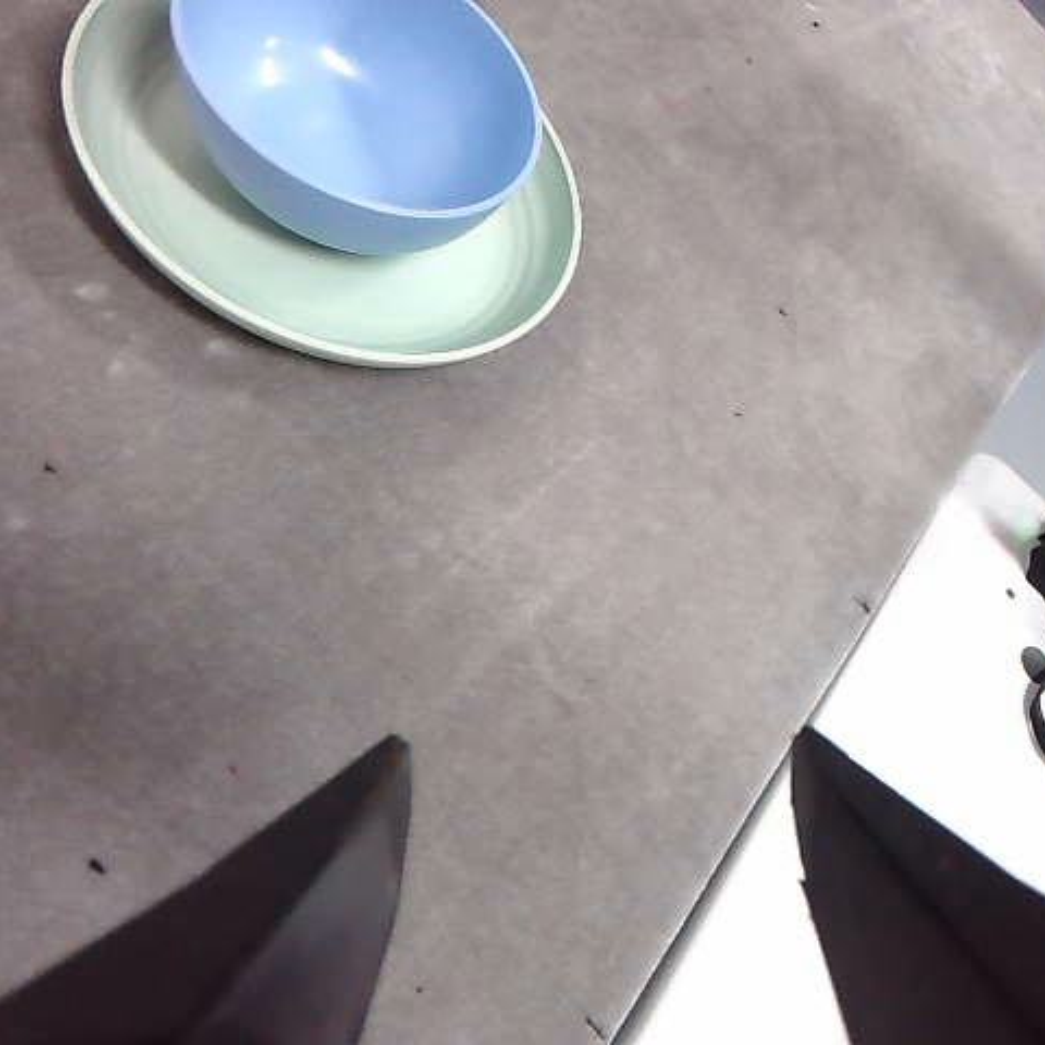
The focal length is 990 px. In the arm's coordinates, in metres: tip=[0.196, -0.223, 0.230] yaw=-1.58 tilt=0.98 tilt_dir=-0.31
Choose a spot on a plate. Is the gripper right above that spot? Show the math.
Plate: at (449, 303)
Going straight down, the gripper lands at: (312, 976)
Offset right in the image ~ 0.013 m
Offset up in the image ~ 0.251 m
Image right, in the arm's axes = (cos(yaw), sin(yaw)) = (cos(-1.58), sin(-1.58)) = (-0.009, -1.000)
Image up, in the arm's axes = (-sin(yaw), cos(yaw)) = (1.000, -0.009)
Move = offset right * image right + offset up * image up = 0.013 * (-0.009, -1.000) + 0.251 * (1.000, -0.009) = (0.251, -0.015) m
New position = tip + move = (0.196, -0.223) + (0.251, -0.015) = (0.447, -0.238) m
Length of the move = sqrt(0.251**2 + (-0.015)**2) = 0.251 m
Lined up (within 0.02 m)? 0.251 >= 0.02, so no
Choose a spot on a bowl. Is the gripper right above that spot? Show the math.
Bowl: at (373, 120)
Going straight down, the gripper lands at: (312, 976)
Offset right in the image ~ -0.031 m, ignoring height (the point only appears right of the landing spot because of the viewpoint)
Offset up in the image ~ 0.326 m
Image right, in the arm's axes = (cos(yaw), sin(yaw)) = (cos(-1.58), sin(-1.58)) = (-0.009, -1.000)
Image up, in the arm's axes = (-sin(yaw), cos(yaw)) = (1.000, -0.009)
Move = offset right * image right + offset up * image up = -0.031 * (-0.009, -1.000) + 0.326 * (1.000, -0.009) = (0.326, 0.028) m
New position = tip + move = (0.196, -0.223) + (0.326, 0.028) = (0.522, -0.195) m
Length of the move = sqrt(0.326**2 + 0.028**2) = 0.327 m
Lined up (within 0.02 m)? 0.327 >= 0.02, so no
